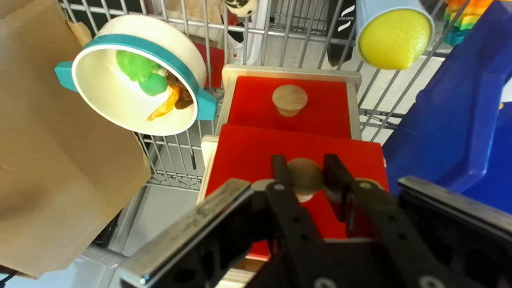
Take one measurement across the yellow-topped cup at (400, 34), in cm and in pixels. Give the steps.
Real span ~ 4.8 cm
Edge pixels: (356, 34), (433, 34)
Span in pixels = 433 - 356 = 77 px
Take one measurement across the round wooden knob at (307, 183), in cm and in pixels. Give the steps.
Real span ~ 2.3 cm
Edge pixels: (302, 157), (310, 198)
Span in pixels = sqrt((310 - 302)**2 + (198 - 157)**2) = 42 px
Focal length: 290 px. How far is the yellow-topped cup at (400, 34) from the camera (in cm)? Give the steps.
Depth = focal length * real span / span in pixels = 290 * 4.8 / 77 = 18.1 cm
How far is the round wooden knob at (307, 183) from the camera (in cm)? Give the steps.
Depth = focal length * real span / span in pixels = 290 * 2.3 / 42 = 15.9 cm
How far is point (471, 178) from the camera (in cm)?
19.9
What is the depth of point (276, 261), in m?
0.088
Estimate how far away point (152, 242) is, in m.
0.095
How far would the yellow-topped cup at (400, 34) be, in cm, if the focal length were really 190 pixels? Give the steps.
Depth = focal length * real span / span in pixels = 190 * 4.8 / 77 = 11.8 cm
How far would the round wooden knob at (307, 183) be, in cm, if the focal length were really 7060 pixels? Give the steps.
Depth = focal length * real span / span in pixels = 7060 * 2.3 / 42 = 386.6 cm
